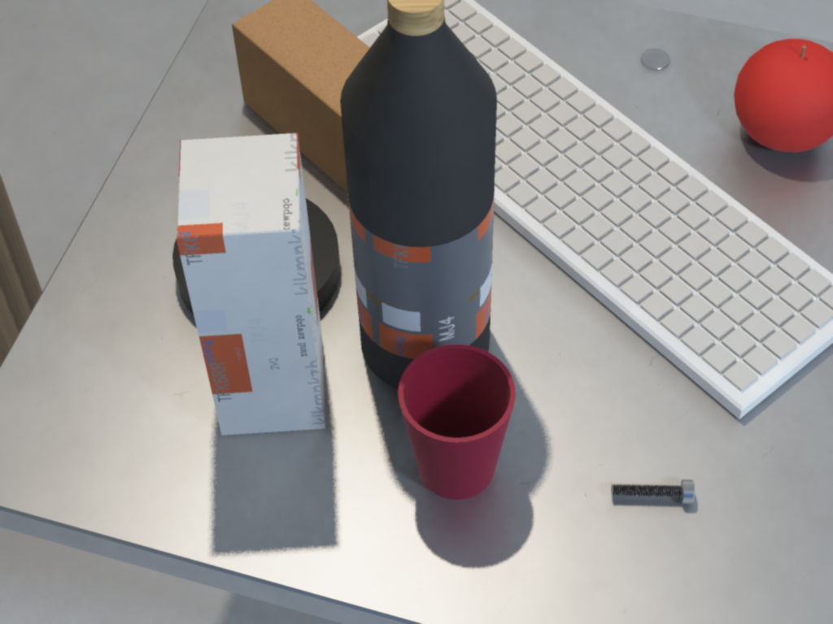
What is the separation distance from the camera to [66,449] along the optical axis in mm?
1009

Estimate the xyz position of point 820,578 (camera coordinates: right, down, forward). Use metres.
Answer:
(0.246, 0.162, 0.944)

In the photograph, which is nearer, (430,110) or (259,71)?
(430,110)

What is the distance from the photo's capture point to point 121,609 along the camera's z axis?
1785mm

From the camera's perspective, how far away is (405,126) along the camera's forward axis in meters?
0.835

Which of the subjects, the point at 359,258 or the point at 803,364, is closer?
the point at 359,258

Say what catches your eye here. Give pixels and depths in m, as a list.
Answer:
- coin [655,59]: 1.207 m
- keyboard [644,226]: 1.089 m

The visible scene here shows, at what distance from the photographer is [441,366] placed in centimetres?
95.5

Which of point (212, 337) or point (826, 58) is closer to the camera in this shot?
point (212, 337)

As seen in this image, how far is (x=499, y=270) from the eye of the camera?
3.574 ft

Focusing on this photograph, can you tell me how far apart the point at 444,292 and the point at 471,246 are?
0.122 ft

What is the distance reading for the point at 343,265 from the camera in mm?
1095

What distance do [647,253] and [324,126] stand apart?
0.244 metres

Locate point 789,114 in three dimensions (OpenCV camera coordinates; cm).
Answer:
(26.4, -13.9, 109.6)

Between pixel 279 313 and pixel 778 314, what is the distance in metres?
0.349

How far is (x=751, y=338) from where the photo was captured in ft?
3.378

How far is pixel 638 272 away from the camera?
3.505 feet

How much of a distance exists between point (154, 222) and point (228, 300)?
24.7 cm
